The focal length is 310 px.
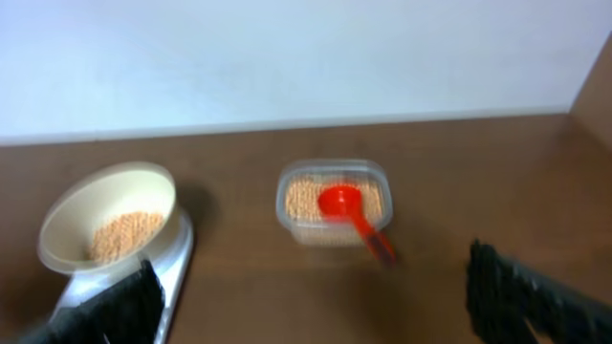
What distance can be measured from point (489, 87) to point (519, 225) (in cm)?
30.4

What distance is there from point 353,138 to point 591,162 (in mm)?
427

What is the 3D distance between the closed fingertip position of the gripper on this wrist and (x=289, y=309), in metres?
0.331

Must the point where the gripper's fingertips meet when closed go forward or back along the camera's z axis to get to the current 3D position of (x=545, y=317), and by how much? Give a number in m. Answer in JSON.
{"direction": "back", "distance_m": 0.034}

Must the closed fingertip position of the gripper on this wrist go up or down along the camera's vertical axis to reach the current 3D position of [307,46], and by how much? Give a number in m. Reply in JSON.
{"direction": "up", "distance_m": 0.263}

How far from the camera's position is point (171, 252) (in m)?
0.425

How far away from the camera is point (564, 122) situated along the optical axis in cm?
64.2

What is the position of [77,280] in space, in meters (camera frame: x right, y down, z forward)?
(-0.304, 0.149, 0.415)

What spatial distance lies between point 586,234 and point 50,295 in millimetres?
765

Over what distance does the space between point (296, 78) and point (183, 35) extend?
0.722ft

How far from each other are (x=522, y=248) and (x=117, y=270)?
1.750 feet

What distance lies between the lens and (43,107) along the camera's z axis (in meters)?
0.654

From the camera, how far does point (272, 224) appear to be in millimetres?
494

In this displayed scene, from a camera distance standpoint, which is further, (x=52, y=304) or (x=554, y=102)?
(x=554, y=102)

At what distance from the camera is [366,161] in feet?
1.930

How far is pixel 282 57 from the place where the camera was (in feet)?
1.913

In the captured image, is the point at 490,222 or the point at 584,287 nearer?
the point at 584,287

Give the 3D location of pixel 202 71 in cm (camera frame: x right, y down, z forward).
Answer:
(-19.5, -19.2, 59.9)

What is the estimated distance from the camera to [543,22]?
54.6 centimetres

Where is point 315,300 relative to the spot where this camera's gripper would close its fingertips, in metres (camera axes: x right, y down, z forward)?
(0.016, 0.133, 0.305)

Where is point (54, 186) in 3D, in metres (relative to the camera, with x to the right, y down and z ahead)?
(-0.479, 0.032, 0.591)

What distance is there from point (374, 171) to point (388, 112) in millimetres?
248

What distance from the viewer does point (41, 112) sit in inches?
26.12

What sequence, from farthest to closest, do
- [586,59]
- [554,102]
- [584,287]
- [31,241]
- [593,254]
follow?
1. [554,102]
2. [586,59]
3. [31,241]
4. [593,254]
5. [584,287]

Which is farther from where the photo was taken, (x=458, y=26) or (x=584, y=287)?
(x=458, y=26)

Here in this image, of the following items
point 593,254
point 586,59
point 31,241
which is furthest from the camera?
point 586,59

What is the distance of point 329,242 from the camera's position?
44.0cm
